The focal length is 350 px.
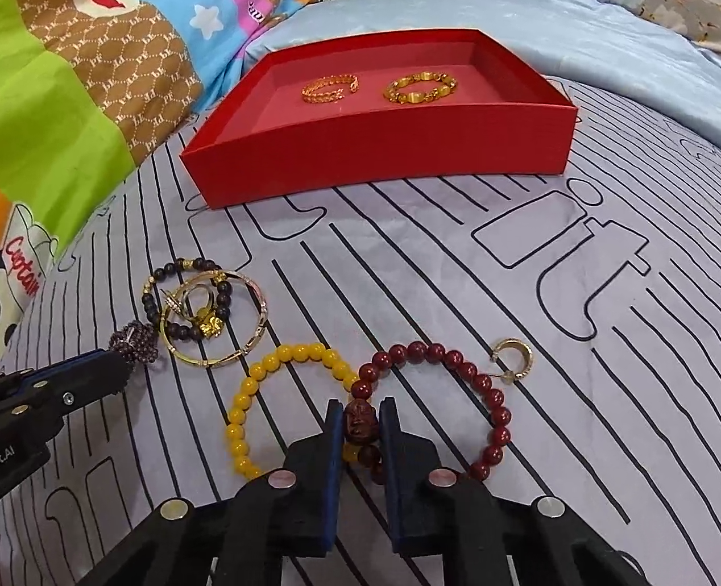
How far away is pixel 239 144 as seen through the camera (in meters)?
0.183

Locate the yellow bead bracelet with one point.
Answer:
(246, 397)

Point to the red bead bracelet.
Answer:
(497, 403)

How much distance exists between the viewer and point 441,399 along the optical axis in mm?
130

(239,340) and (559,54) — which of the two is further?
(559,54)

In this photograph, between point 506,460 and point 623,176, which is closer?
point 506,460

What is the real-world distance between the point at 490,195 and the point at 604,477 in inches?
6.21

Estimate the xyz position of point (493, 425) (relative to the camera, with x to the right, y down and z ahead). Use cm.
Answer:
(5.0, 4.9, 12.0)

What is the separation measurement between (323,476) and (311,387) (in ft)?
0.225

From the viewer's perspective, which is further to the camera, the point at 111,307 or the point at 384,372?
the point at 111,307

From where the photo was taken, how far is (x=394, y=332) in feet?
0.493

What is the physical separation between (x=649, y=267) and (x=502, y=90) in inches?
8.37

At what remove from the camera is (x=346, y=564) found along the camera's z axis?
0.098 metres

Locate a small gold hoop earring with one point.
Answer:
(516, 356)

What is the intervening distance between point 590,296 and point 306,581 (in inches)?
6.79

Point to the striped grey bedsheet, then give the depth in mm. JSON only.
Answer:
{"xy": [474, 295], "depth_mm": 154}

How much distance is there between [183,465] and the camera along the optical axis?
0.128 m

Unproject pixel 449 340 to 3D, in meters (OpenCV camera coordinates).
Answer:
(0.037, 0.019, 0.144)

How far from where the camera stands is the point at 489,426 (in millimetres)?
120

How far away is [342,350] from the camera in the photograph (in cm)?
15.0

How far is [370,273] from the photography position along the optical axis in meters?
0.171
